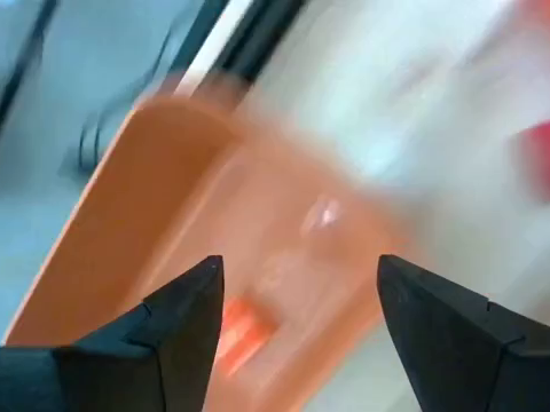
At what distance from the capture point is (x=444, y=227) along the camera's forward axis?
19.6 centimetres

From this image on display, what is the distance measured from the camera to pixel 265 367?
0.23 metres

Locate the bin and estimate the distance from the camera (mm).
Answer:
(149, 206), 207 mm

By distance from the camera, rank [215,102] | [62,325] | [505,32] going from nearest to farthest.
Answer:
[215,102] < [505,32] < [62,325]

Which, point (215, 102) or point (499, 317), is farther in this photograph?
point (215, 102)

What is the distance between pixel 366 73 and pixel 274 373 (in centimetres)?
18.4

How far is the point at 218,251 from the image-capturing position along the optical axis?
0.767 feet

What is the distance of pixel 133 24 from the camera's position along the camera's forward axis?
1.24m

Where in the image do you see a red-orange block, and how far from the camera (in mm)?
(238, 332), 231 mm

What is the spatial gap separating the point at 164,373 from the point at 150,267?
0.19 meters

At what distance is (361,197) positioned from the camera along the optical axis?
0.21 metres

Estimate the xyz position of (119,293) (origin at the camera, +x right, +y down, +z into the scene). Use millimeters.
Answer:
(-103, 58, 242)

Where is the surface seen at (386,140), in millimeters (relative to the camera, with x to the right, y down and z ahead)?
(61, -36, 204)

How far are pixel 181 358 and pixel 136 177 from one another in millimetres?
133

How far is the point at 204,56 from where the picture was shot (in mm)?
222

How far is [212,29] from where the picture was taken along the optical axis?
0.23 m

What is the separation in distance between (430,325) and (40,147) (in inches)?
64.47

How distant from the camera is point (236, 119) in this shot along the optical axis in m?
0.15

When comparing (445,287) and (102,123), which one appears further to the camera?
(102,123)
